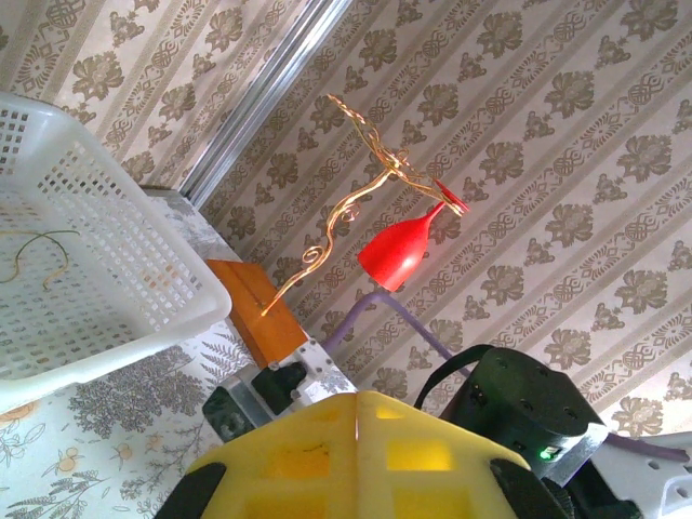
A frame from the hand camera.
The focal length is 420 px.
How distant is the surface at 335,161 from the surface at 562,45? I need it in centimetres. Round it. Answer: ~39 centimetres
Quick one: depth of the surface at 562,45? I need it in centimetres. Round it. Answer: ~62 centimetres
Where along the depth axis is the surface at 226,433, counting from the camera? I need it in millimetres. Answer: ~224 millimetres
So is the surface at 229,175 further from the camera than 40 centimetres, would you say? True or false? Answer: true
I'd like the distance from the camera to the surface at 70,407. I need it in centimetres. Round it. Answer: ~37 centimetres
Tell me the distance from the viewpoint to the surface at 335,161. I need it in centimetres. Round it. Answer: ~76 centimetres
